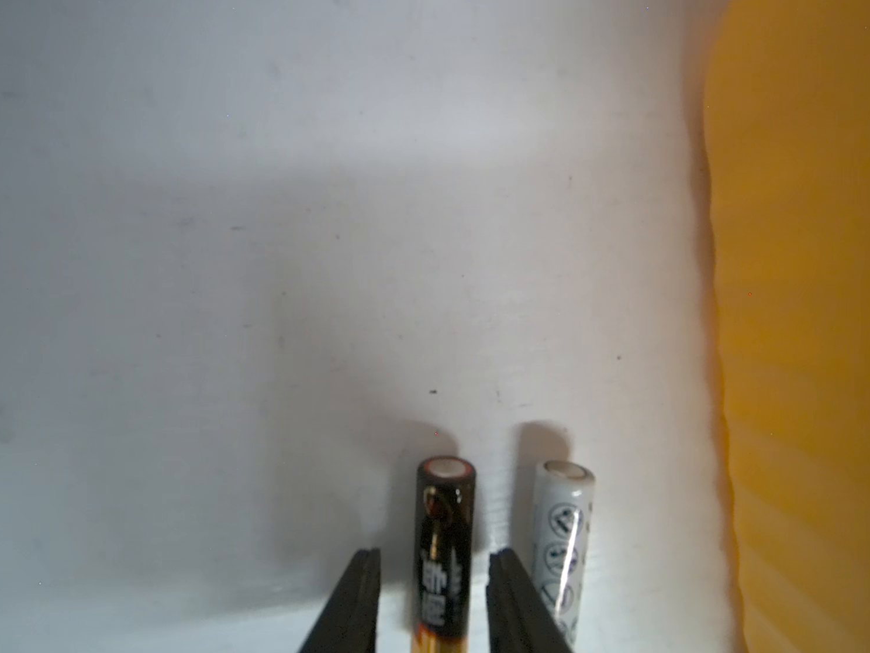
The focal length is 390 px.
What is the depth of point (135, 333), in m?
0.09
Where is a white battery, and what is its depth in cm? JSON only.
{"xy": [565, 482], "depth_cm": 9.1}
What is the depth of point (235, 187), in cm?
8.4
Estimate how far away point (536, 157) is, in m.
0.09
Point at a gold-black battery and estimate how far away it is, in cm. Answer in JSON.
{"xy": [444, 477], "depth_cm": 8.8}
